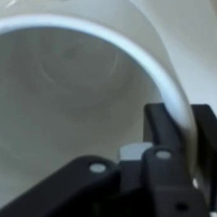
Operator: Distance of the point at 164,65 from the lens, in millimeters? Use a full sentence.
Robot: The point at 164,65 is at a depth of 140 mm.
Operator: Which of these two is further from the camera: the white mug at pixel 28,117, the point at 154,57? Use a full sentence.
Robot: Of the pair the white mug at pixel 28,117 and the point at 154,57, the one farther out is the white mug at pixel 28,117.
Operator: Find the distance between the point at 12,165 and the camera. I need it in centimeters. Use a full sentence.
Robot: Looking through the camera, the point at 12,165 is about 21.1 cm away.
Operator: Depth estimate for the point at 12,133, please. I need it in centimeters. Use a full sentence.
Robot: The point at 12,133 sits 21.6 cm from the camera.
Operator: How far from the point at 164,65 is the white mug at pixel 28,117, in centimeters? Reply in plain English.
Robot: Straight-line distance, the white mug at pixel 28,117 to the point at 164,65: 10.5 cm.
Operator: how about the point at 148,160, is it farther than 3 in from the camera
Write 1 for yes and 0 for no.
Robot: 1
